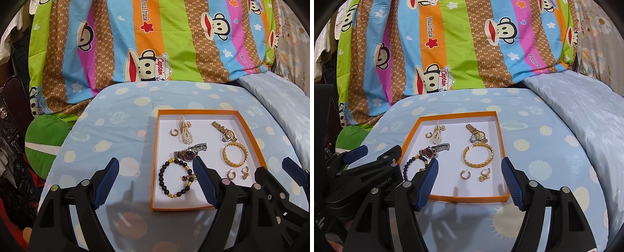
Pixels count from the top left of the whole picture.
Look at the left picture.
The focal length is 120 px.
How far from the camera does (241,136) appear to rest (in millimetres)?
228

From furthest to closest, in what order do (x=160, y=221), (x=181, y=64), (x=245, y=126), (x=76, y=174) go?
(x=181, y=64) > (x=245, y=126) > (x=76, y=174) > (x=160, y=221)

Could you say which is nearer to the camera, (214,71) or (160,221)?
(160,221)

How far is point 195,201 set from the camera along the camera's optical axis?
150mm

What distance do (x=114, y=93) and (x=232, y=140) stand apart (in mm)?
402

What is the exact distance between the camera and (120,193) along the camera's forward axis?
0.167 meters

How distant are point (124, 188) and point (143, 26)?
0.616 meters

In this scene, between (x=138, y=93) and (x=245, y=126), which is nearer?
(x=245, y=126)

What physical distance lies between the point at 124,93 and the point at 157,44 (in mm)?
288

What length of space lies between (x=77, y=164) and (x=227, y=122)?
14.52 inches

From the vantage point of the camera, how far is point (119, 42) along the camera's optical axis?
0.431 metres

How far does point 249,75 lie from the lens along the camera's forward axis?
17.09 inches

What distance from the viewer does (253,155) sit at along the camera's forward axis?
179 millimetres

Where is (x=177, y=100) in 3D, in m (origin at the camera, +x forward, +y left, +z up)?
(0.345, -0.068, 0.075)

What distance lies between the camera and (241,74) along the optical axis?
0.433 meters

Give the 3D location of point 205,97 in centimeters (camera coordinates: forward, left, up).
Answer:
(35.5, -16.1, 9.1)

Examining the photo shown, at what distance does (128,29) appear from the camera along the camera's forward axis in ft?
1.319
